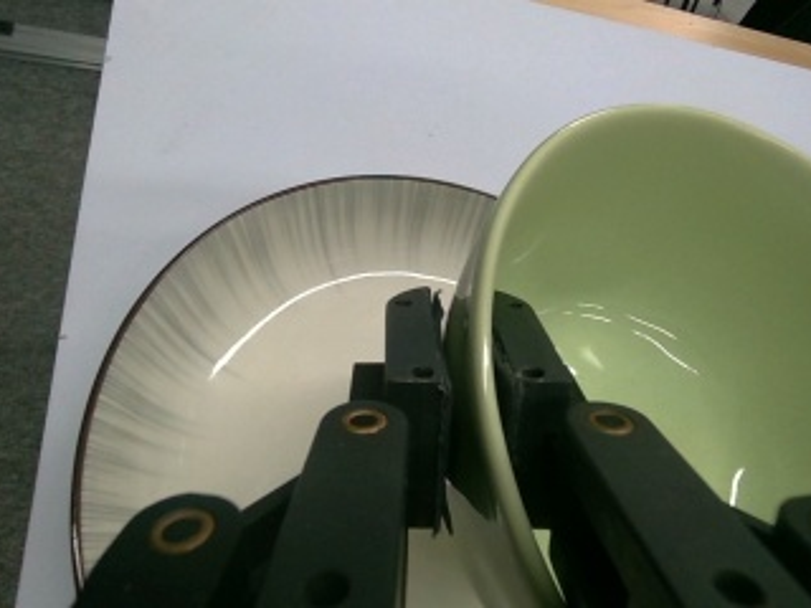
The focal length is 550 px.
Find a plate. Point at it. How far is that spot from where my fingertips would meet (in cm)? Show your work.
Where the fingertips would meet: pixel (448, 335), depth ≈ 11.2 cm
Plate: pixel (254, 323), depth ≈ 16.2 cm
Forward = object depth - fingertip depth = 16.2 - 11.2 = 5.0 cm
Right of the fingertips ≈ -5.2 cm
Down from the fingertips ≈ -0.1 cm
Straight-line distance = sqrt(forward^2 + right^2 + down^2) = sqrt(5.0^2 + (-5.2)^2 + (-0.1)^2) = 7.2 cm
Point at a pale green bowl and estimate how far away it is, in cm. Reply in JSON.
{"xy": [723, 285], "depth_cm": 13.1}
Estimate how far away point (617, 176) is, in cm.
11.5
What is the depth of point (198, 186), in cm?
19.2
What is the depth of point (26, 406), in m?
0.69
